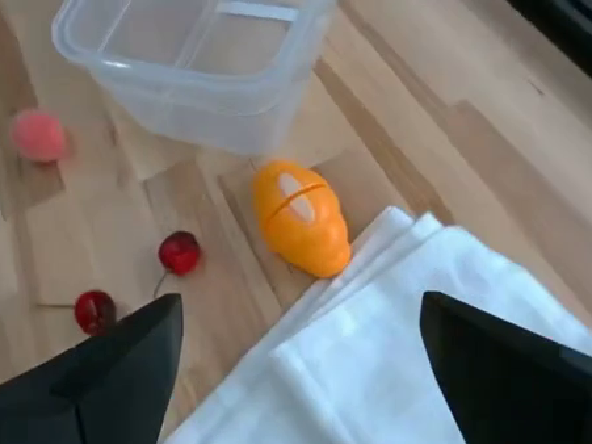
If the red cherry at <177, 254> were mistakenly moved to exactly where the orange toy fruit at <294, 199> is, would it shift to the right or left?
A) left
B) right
B) right
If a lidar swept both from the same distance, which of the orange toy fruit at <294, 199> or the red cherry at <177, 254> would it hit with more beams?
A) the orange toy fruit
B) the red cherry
A) the orange toy fruit
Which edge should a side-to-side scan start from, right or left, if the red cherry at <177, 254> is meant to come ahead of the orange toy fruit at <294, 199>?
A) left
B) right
A) left
